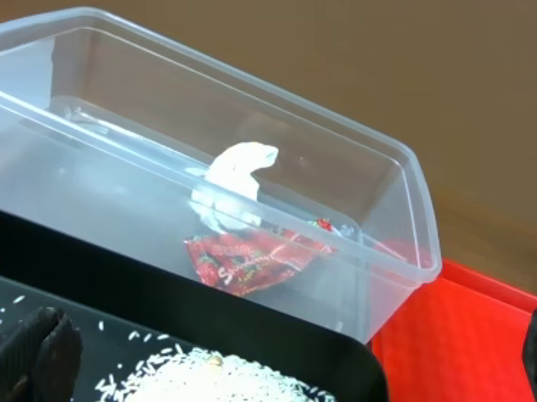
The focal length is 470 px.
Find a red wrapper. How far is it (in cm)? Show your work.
Location: (241, 262)
Opposite edges: (195, 267), (313, 258)
Apparent size = √((313 − 195)² + (267 − 258)²) = 118 px
Real size ≈ 7.3 cm
Depth = focal length × real size / apparent size = 470 × 7.3 / 118 = 29.1 cm
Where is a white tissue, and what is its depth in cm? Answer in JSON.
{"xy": [249, 157], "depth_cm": 38.0}
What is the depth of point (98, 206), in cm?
27.2
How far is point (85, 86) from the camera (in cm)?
41.5
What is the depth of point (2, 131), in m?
0.255
